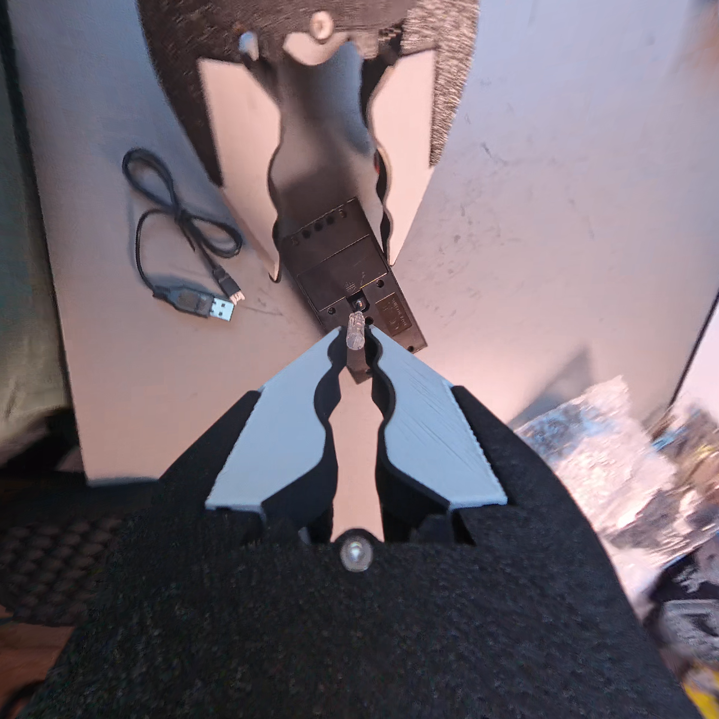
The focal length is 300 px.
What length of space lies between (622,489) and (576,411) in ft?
0.246

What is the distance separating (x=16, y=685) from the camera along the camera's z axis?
1.237 m

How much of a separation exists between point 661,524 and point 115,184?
0.525 metres

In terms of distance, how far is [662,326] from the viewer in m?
0.249

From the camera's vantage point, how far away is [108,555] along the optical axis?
23.4 centimetres

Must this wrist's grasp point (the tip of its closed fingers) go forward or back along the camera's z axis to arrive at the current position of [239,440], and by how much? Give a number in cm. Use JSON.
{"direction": "back", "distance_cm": 7.5}

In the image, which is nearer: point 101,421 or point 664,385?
point 101,421

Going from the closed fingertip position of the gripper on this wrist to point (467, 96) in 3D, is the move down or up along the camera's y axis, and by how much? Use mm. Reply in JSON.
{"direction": "up", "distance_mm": 147}

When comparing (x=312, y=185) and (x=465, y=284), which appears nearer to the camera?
(x=312, y=185)

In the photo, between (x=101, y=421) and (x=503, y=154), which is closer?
(x=503, y=154)

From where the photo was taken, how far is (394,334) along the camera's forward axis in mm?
202

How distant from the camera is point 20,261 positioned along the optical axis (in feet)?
0.545

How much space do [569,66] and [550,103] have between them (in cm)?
2.1

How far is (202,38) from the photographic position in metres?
0.091

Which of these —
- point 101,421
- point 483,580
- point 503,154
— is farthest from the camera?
point 101,421

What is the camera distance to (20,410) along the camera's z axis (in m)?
0.184

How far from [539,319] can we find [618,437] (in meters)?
0.108

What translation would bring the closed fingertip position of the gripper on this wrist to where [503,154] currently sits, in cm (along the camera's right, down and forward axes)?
(9.4, -12.0, 4.5)

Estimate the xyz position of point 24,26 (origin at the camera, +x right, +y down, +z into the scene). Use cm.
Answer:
(-17.0, -16.9, 15.4)

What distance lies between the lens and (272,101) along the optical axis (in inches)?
4.22

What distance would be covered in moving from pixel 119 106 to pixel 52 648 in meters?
2.019

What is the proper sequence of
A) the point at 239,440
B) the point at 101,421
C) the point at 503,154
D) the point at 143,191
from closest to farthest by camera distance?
the point at 239,440 < the point at 143,191 < the point at 503,154 < the point at 101,421

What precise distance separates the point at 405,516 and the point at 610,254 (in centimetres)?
26.1

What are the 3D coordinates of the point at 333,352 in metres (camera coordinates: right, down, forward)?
(-0.010, -0.003, 0.116)

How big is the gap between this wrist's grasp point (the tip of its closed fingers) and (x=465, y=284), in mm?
112

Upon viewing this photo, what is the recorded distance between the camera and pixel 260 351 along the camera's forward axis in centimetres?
22.0

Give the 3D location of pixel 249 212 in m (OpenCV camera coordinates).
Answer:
(-0.051, -0.068, 0.139)
